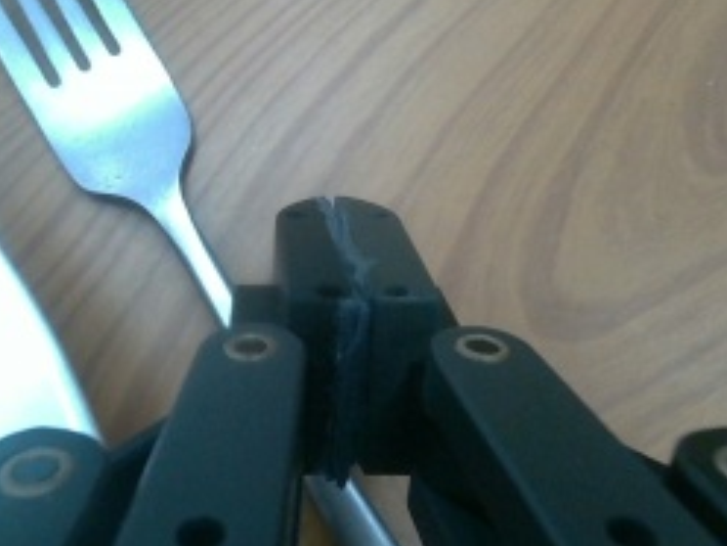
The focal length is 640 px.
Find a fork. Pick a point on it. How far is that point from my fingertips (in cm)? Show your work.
Where the fingertips would meet: at (315, 286), depth ≈ 10.8 cm
Fork: at (86, 71), depth ≈ 10.9 cm
Ahead = object depth − fingertip depth = 10.9 − 10.8 = 0.1 cm
Right of the fingertips ≈ -3.9 cm
Down from the fingertips ≈ -3.7 cm
Total distance = √(ahead² + right² + down²) = √(0.1² + (-3.9)² + (-3.7)²) = 5.4 cm
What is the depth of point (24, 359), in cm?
7.7
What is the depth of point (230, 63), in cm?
11.1
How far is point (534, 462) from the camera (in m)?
0.061
